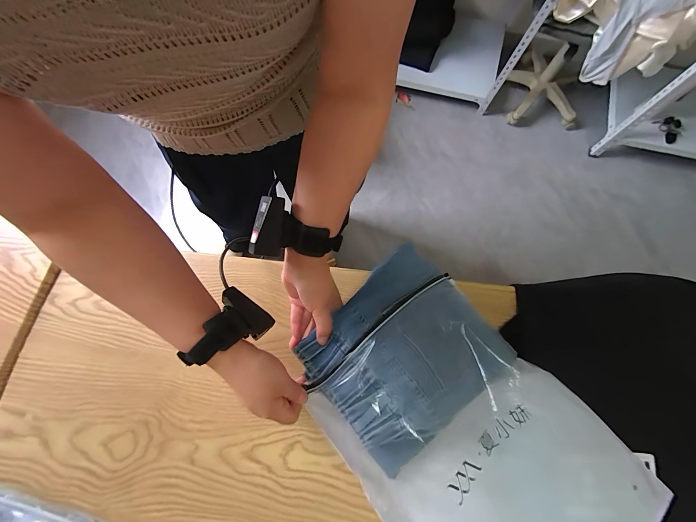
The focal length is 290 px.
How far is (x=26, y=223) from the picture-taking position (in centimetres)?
24.5

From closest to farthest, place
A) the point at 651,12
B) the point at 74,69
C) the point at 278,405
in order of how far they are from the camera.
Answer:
the point at 74,69 → the point at 278,405 → the point at 651,12

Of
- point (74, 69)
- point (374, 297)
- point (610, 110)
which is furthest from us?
point (610, 110)

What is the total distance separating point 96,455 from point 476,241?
1.253 m

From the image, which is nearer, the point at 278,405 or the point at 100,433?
the point at 278,405

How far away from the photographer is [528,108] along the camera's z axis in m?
1.292

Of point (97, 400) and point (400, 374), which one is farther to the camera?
point (97, 400)

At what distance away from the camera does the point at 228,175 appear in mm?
474

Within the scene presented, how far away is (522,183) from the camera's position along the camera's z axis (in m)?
1.304

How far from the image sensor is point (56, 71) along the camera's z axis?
0.207m

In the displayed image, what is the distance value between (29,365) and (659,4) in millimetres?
1663

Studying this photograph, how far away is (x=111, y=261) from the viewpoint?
10.74 inches

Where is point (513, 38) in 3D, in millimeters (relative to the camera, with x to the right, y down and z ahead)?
(708, -947, 1257)

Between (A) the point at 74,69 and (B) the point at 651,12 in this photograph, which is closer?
(A) the point at 74,69

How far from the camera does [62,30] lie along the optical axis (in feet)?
0.589

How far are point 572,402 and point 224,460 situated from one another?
0.462 metres

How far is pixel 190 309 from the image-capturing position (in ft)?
1.005

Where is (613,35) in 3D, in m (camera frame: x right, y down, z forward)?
(0.801, -0.682, 0.890)

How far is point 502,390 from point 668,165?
1.803m

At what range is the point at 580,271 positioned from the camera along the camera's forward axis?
1.173 m

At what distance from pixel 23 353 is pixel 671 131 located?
204.2 cm

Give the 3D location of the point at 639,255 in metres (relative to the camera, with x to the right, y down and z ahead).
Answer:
(1.200, -0.022, 1.214)

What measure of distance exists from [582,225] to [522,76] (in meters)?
0.733
